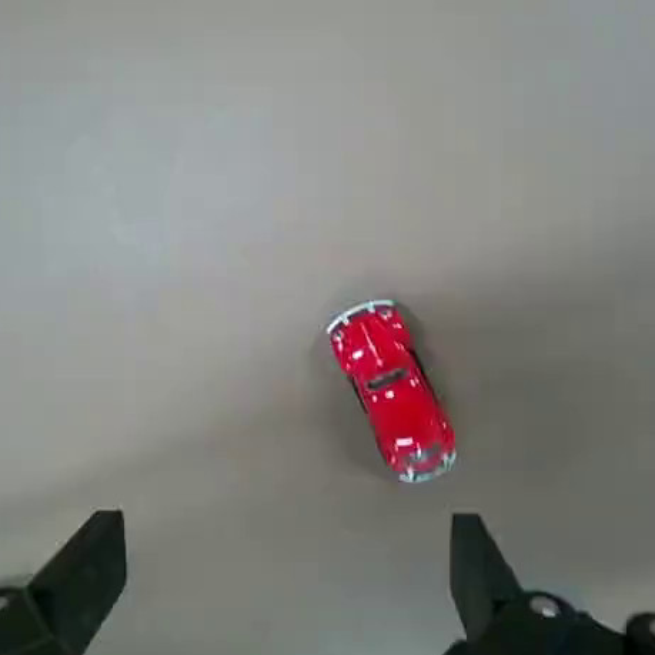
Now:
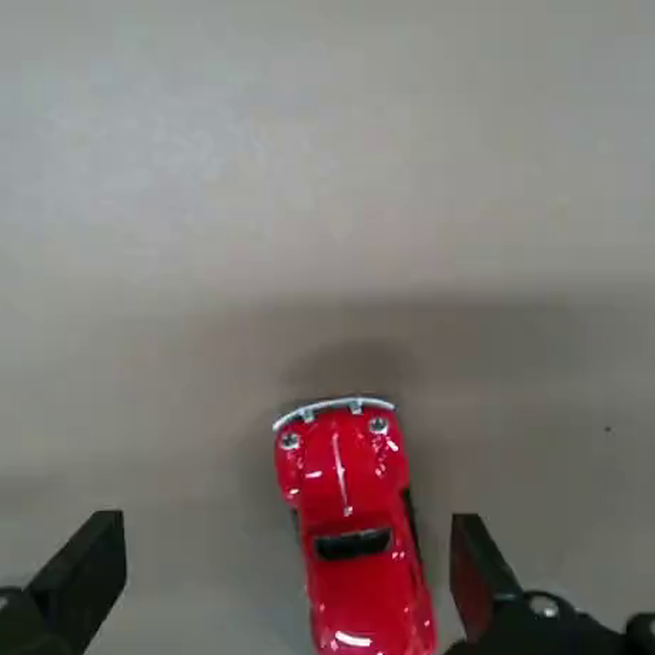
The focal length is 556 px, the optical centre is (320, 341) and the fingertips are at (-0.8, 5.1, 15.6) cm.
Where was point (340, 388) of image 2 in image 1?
[359, 298]
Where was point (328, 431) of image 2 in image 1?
[359, 325]
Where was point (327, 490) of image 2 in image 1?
[366, 357]
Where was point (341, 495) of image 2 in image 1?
[375, 357]
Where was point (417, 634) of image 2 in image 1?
[440, 431]
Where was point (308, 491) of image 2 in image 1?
[356, 362]
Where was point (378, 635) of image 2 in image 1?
[416, 434]
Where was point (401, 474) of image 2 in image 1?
[407, 340]
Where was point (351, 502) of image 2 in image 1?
[381, 359]
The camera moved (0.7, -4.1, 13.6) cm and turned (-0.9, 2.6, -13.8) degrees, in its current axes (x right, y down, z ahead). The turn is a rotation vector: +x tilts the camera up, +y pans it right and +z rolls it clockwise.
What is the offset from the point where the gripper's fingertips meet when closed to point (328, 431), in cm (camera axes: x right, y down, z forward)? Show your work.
Match in image 1: (359, 325)
Lens distortion: small
Without the rotation = (359, 325) rotated by (0.9, -2.6, 13.8) degrees = (338, 323)
Disparity in y = 323 - 431 = -108 px
Pixels from centre = 323 - 341 = -18 px
Depth = (focal length × move down - pixels from centre × move ahead) / disparity = (556 × (-4.1) - (-18) × 13.6) / (-108) = (-2279.6 - (-244.8)) / (-108) = -2034.8 / (-108) = 18.8 cm
Right of the camera = (x - centre x) × depth / focal length = (328 - 320) × 18.8 / 556 = 0.3 cm
Down from the camera = (y - centre y) × depth / focal length = (431 - 341) × 18.8 / 556 = 3.0 cm
From the fingertips = (right, down, depth) - fingertips = (0.3, 3.0, 18.8) - (-0.8, 5.1, 15.6) = (1.1, -2.1, 3.2) cm
Would the fingertips close on that exact spot? no
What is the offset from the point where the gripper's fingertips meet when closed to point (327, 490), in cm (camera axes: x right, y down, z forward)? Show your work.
Match in image 1: (366, 357)
Lens distortion: small
Without the rotation = (366, 357) rotated by (0.9, -2.6, 13.8) degrees = (337, 356)
Disparity in y = 356 - 490 = -134 px
Pixels from centre = 356 - 341 = 15 px
Depth = (focal length × move down - pixels from centre × move ahead) / disparity = (556 × (-4.1) - 15 × 13.6) / (-134) = (-2279.6 - 204) / (-134) = -2483.6 / (-134) = 18.5 cm
Right of the camera = (x - centre x) × depth / focal length = (327 - 320) × 18.5 / 556 = 0.2 cm
Down from the camera = (y - centre y) × depth / focal length = (490 - 341) × 18.5 / 556 = 5.0 cm
From the fingertips = (right, down, depth) - fingertips = (0.2, 5.0, 18.5) - (-0.8, 5.1, 15.6) = (1.0, -0.1, 2.9) cm
Would the fingertips close on that exact spot? no
